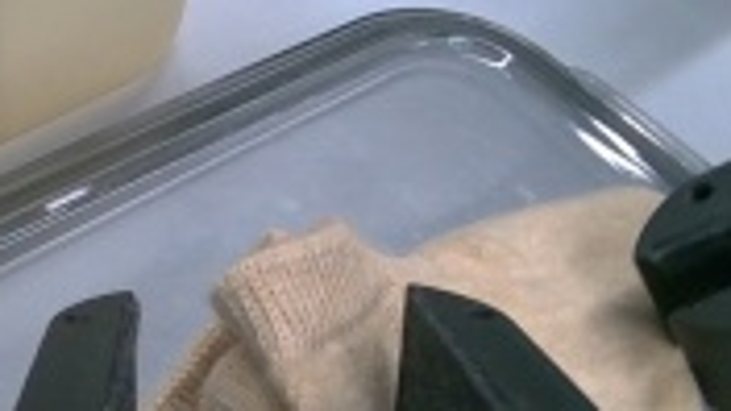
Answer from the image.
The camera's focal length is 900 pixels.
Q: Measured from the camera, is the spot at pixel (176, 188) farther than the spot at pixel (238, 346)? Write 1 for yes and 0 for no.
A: 1
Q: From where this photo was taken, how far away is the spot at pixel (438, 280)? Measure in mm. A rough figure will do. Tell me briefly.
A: Somewhere near 113 mm.
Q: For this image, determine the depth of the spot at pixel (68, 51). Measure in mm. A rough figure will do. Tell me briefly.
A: 158 mm or so.
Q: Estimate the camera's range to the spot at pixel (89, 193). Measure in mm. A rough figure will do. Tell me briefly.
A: Roughly 162 mm.
